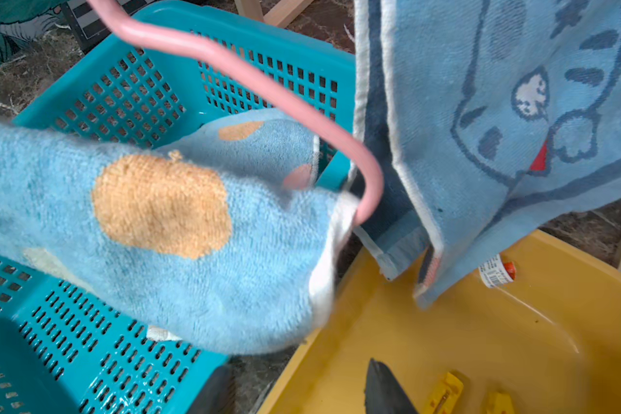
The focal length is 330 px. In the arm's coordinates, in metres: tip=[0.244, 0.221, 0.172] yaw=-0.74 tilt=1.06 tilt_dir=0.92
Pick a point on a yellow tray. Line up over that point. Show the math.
Yellow tray: at (590, 348)
Where the gripper would land: (331, 407)
Gap right in the image ~ 0.165 m
Gap up in the image ~ 0.029 m
Image right, in the arm's axes = (cos(yaw), sin(yaw)) = (cos(-0.74), sin(-0.74)) = (0.738, -0.674)
Image up, in the arm's axes = (-sin(yaw), cos(yaw)) = (0.674, 0.738)
Move = gap right * image right + gap up * image up = 0.165 * (0.738, -0.674) + 0.029 * (0.674, 0.738) = (0.141, -0.090) m
Goal = tip + move = (0.244, 0.221) + (0.141, -0.090) = (0.385, 0.131) m
Length of the move = sqrt(0.141**2 + (-0.090)**2) = 0.167 m
Already lined up (within 0.02 m)? 0.167 >= 0.02, so no
